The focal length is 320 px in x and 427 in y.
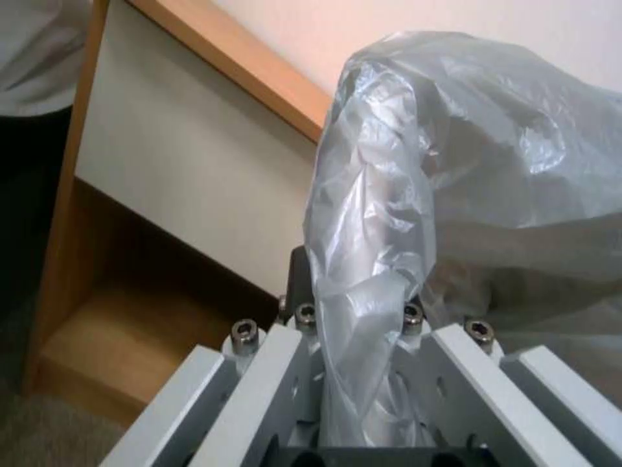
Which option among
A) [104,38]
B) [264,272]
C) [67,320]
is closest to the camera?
[104,38]

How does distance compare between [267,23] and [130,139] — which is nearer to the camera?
[130,139]

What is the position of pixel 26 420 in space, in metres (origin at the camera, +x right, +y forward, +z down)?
(-0.374, 0.407, 0.182)

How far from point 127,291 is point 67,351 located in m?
0.123

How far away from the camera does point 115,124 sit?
1.008 feet

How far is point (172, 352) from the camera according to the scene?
51.1 cm

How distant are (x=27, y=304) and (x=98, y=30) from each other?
397mm

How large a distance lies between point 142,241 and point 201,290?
0.460 feet

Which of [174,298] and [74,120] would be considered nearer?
[74,120]

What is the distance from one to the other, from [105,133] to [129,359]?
27.4 centimetres

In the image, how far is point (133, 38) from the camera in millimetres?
282

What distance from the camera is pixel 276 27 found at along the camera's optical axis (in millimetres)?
586

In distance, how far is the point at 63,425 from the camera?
421mm

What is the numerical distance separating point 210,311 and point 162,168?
33.8 cm

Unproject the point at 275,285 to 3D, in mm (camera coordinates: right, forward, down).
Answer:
(-43, 369, 44)

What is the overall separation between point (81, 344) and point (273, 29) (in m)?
0.498

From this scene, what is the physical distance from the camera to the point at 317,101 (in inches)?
15.95

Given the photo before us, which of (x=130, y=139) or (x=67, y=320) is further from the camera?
(x=67, y=320)

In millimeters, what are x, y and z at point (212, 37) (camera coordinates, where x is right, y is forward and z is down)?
(-93, 293, -138)

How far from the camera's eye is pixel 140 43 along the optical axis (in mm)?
284

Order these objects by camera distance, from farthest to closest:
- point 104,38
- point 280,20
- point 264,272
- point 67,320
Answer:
point 280,20 > point 67,320 > point 264,272 > point 104,38

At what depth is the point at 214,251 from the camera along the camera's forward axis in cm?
35.4

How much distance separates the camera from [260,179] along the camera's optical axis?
328 millimetres
